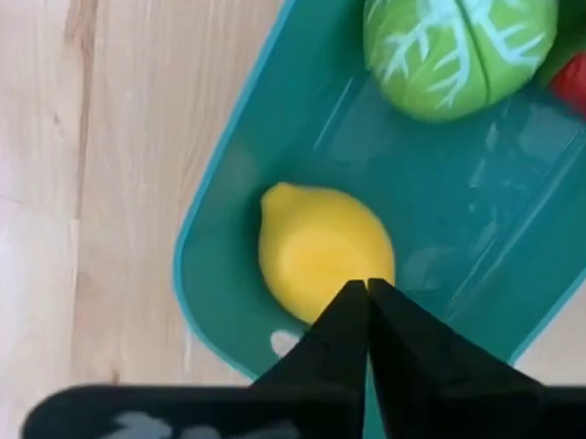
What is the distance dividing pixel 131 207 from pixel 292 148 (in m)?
0.082

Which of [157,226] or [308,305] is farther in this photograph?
[157,226]

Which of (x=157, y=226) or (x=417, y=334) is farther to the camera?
(x=157, y=226)

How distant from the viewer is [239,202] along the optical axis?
0.437 ft

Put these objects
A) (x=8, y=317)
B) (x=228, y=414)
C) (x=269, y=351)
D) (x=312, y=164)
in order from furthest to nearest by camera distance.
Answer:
(x=8, y=317) → (x=312, y=164) → (x=269, y=351) → (x=228, y=414)

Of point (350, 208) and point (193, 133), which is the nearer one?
point (350, 208)

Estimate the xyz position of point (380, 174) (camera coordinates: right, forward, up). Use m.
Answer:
(0.033, 0.157, 0.017)

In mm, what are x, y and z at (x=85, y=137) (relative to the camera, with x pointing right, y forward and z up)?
(-87, 186, 34)

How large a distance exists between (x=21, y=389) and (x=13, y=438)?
33 mm

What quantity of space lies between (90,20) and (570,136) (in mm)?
184

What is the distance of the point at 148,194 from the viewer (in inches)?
7.28

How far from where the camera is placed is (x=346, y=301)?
0.089m

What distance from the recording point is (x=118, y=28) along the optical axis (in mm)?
172

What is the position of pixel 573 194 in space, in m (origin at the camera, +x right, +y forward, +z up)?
(0.096, 0.140, 0.009)

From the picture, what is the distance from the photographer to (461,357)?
0.210 ft

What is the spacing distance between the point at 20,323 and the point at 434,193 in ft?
0.674

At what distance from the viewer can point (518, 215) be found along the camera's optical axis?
0.148 m

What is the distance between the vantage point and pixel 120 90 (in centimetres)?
17.7

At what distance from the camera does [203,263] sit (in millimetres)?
127

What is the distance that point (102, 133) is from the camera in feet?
0.603

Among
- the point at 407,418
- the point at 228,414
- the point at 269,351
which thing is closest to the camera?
the point at 228,414

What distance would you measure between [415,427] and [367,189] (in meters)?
0.104

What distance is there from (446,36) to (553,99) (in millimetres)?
57
